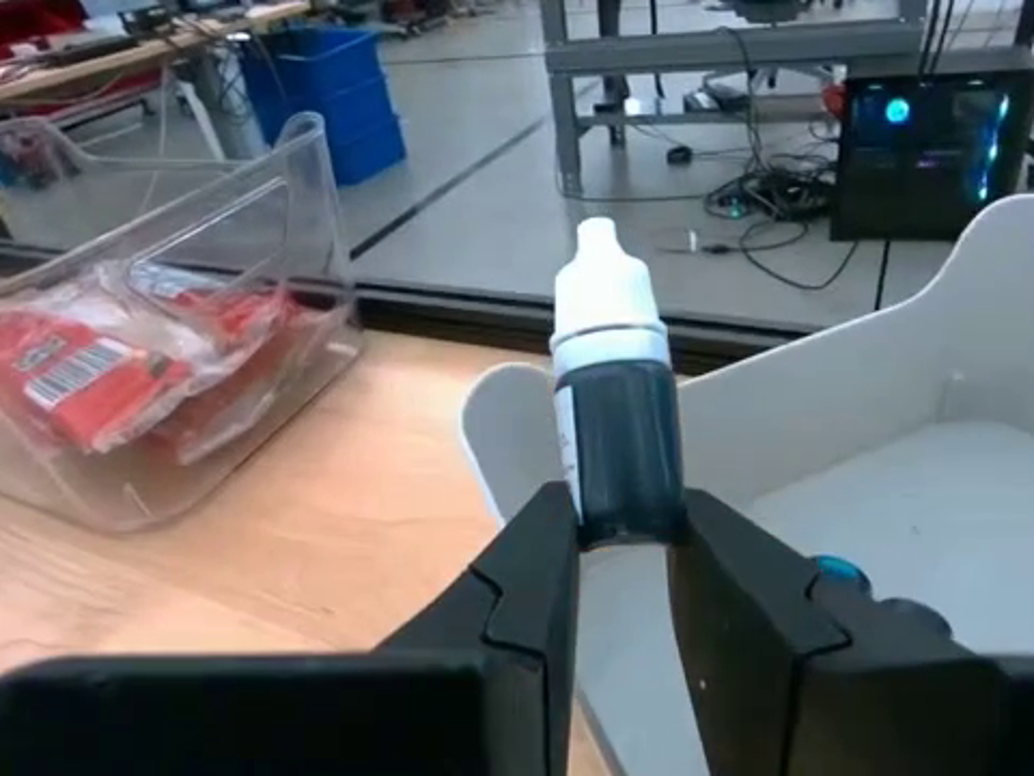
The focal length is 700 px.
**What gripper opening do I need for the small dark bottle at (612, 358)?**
17 mm

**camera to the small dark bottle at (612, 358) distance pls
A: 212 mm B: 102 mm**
B

